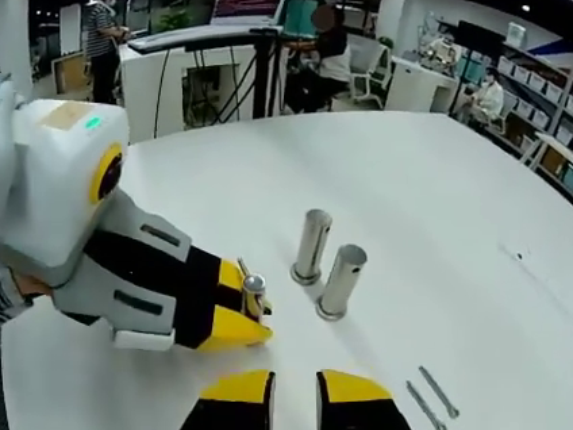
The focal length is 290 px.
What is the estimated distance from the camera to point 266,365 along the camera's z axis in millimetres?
176

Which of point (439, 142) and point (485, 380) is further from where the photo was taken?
point (439, 142)

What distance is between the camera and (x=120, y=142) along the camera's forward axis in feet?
0.339

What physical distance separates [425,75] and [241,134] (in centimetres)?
321.0

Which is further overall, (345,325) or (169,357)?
(345,325)

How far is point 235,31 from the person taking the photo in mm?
415

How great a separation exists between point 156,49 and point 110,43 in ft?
10.564

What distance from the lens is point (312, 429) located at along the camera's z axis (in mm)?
142

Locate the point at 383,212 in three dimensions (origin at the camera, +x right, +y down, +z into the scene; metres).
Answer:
(0.117, -0.004, 0.335)

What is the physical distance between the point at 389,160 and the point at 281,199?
237 millimetres

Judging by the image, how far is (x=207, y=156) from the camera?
1.297 feet

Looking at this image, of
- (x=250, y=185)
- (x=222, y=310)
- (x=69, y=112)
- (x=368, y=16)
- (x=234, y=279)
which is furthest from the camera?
(x=368, y=16)

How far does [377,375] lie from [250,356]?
3.68 inches

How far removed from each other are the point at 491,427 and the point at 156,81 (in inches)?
78.79

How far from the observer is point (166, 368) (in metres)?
0.163

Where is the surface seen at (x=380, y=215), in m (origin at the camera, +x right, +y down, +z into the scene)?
(0.112, -0.001, 0.329)

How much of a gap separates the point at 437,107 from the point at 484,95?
796 mm

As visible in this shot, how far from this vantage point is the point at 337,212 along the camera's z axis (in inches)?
12.71

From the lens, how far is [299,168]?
15.43 inches

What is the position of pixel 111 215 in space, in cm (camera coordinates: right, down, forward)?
(-10.0, -0.2, 14.2)

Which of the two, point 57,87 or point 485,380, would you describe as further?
point 57,87

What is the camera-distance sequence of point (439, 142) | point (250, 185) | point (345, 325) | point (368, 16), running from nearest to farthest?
1. point (345, 325)
2. point (250, 185)
3. point (439, 142)
4. point (368, 16)

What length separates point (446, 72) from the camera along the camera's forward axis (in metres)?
3.356
